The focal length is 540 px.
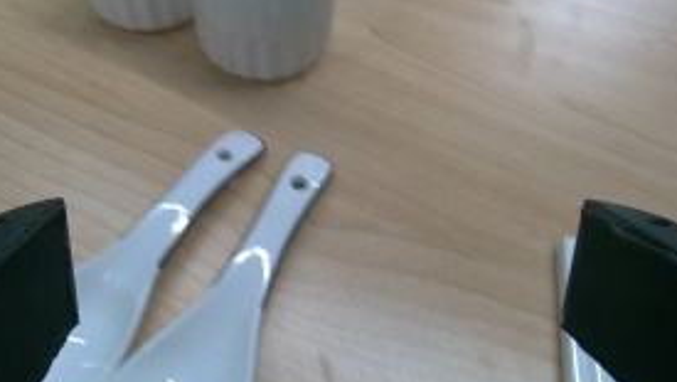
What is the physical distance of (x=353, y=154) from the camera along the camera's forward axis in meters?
0.222

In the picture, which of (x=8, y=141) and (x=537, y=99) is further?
(x=537, y=99)

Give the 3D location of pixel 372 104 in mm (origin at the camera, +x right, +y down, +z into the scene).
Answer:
(14, -38, 237)

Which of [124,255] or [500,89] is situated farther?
[500,89]

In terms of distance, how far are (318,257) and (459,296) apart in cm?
5.1

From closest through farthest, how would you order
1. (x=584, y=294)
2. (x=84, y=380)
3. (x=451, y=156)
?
(x=584, y=294) → (x=84, y=380) → (x=451, y=156)

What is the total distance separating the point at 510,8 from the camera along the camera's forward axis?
0.280m

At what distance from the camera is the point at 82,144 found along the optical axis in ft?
0.687

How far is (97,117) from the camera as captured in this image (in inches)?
8.55

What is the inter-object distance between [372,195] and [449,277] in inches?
1.63

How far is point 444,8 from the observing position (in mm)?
275

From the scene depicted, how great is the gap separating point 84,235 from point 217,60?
9.3 centimetres

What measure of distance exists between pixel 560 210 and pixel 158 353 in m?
0.158

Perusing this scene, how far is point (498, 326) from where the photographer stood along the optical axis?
19.1 cm

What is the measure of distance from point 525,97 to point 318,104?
92mm

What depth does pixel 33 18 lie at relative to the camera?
0.800 ft

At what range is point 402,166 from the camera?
22.1 cm

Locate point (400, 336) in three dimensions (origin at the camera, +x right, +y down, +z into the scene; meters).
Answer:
(0.020, 0.049, 0.184)

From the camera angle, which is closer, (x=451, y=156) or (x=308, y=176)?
(x=308, y=176)

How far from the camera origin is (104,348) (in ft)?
0.515

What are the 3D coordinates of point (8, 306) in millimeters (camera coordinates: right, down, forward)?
(-45, 16, 67)

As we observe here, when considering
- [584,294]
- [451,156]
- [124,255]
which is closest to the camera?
[584,294]

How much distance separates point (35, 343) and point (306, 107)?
0.563 ft
